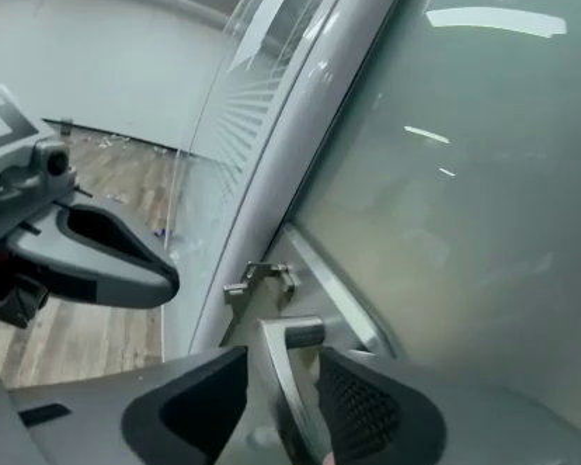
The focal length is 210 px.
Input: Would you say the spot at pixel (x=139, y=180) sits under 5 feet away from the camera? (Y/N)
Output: N
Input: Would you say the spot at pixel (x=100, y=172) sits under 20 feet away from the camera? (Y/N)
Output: Y
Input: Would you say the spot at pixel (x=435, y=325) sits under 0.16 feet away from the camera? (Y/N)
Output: N
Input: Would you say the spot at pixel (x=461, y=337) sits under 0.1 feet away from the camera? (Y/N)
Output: N
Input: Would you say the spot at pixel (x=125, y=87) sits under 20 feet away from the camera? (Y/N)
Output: Y
